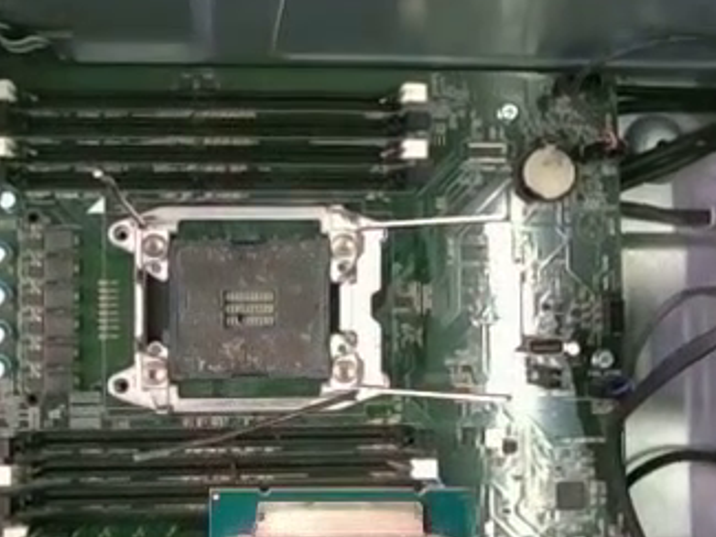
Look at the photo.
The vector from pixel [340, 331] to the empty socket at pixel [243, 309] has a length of 3.7 cm.
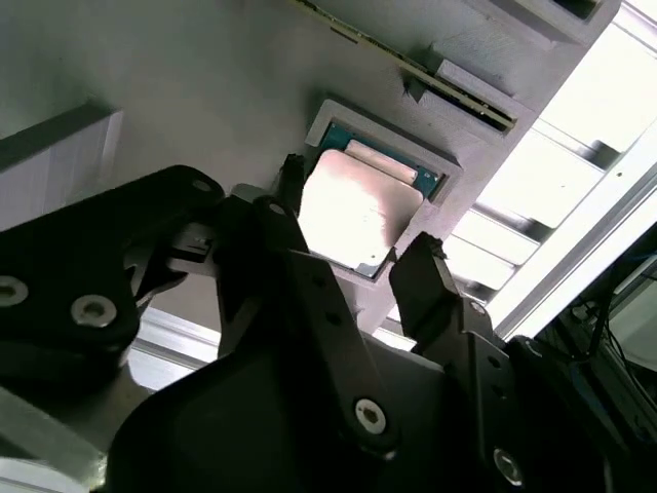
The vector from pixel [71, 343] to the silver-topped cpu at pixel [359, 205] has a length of 11.3 cm.
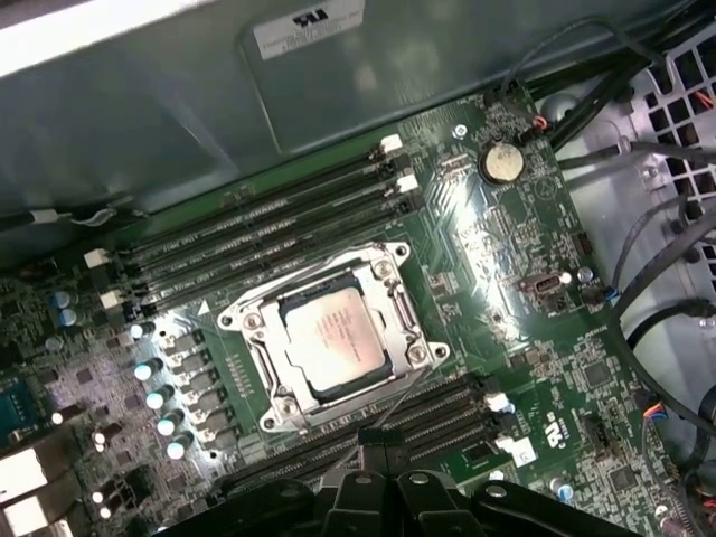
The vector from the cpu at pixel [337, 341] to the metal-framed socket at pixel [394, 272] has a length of 4.5 cm.
